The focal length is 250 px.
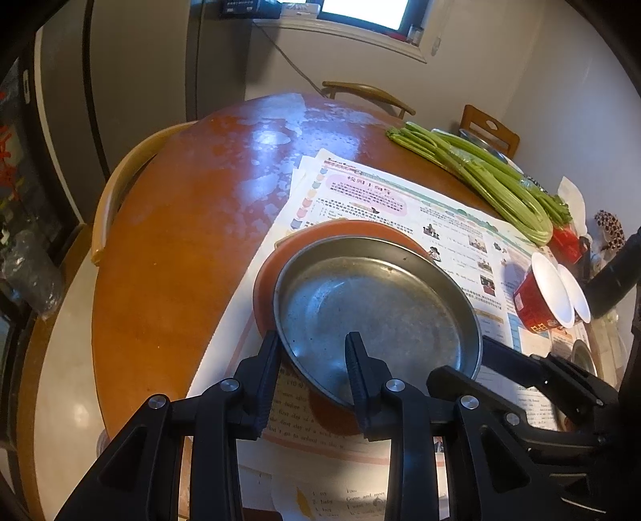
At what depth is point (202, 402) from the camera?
0.066m

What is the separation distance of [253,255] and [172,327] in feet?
0.296

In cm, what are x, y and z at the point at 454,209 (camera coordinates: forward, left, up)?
(32.5, -21.0, 9.8)

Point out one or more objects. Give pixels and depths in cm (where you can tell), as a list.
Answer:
- orange plate (273, 273)
- round wooden table (180, 241): 19.9 cm
- chair (120, 192): 29.0 cm
- round steel plate (381, 305): 15.8 cm

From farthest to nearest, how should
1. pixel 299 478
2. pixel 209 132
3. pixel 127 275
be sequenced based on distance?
pixel 209 132
pixel 127 275
pixel 299 478

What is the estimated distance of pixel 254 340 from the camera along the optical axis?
16.3 centimetres

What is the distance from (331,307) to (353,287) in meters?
0.023

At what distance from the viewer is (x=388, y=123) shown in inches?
21.39

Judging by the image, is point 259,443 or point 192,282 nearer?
point 259,443

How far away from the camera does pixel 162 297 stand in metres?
0.165

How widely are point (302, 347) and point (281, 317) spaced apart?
20mm

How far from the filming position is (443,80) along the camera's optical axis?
35.76 inches

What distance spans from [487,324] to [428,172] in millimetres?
300

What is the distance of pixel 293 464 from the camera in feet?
0.391

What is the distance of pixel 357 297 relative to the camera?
0.520 feet

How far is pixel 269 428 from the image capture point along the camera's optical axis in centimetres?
13.0

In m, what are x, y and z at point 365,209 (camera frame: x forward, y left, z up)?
(0.275, -0.056, 0.075)

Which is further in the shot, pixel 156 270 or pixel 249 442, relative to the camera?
pixel 156 270
